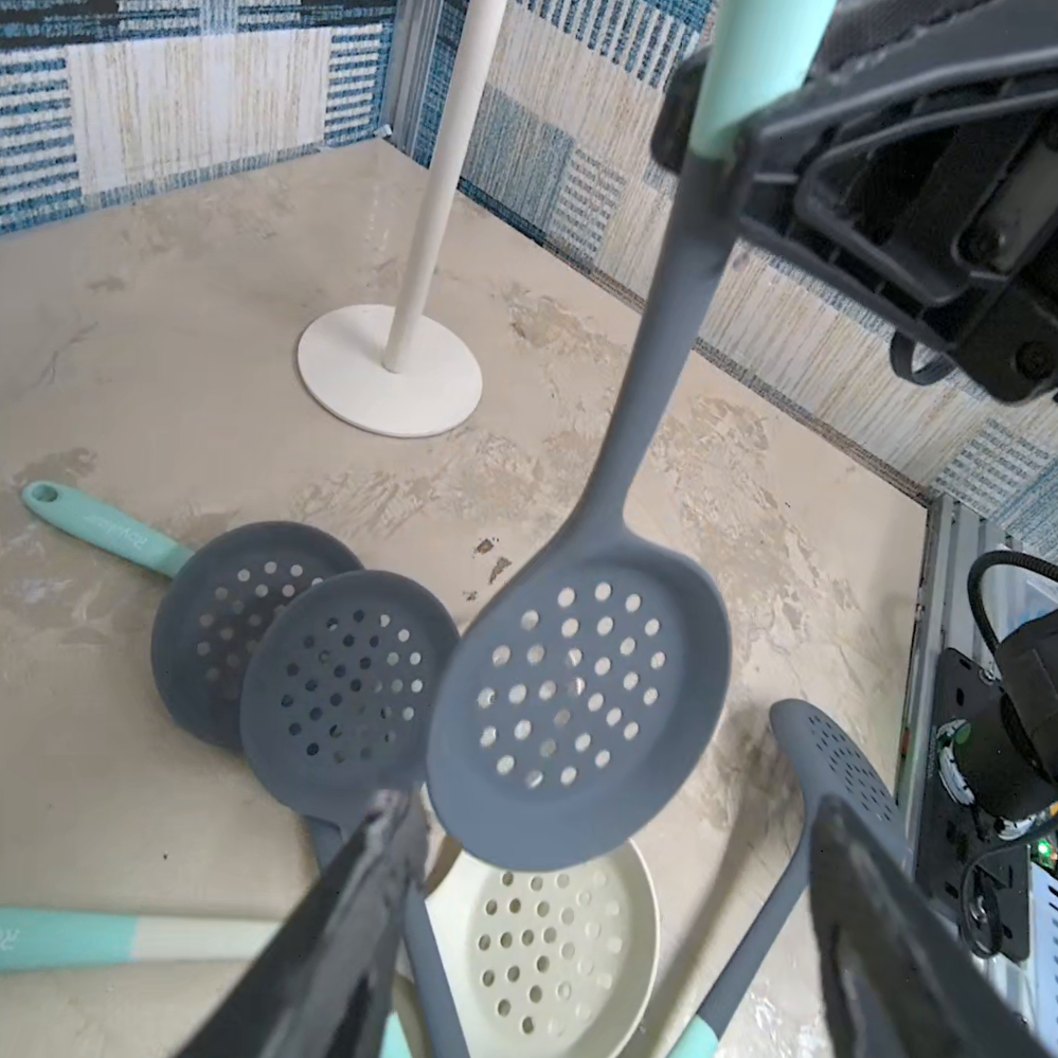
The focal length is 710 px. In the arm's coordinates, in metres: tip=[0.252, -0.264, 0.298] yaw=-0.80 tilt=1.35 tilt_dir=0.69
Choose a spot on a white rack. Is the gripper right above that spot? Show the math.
White rack: pixel (469, 82)
Going straight down, the gripper lands: below the image
Error right in the image ≈ -0.072 m
Error up in the image ≈ 0.389 m
Image right, in the arm's axes = (cos(yaw), sin(yaw)) = (cos(-0.80), sin(-0.80)) = (0.697, -0.717)
Image up, in the arm's axes = (-sin(yaw), cos(yaw)) = (0.717, 0.697)
Move = error right × image right + error up × image up = -0.072 × (0.697, -0.717) + 0.389 × (0.717, 0.697) = (0.229, 0.323) m
Target = tip + move = (0.252, -0.264) + (0.229, 0.323) = (0.481, 0.059) m
Distance to move = √(0.229² + 0.323²) = 0.396 m
Lined up (within 0.02 m)? 0.396 ≥ 0.02, so no
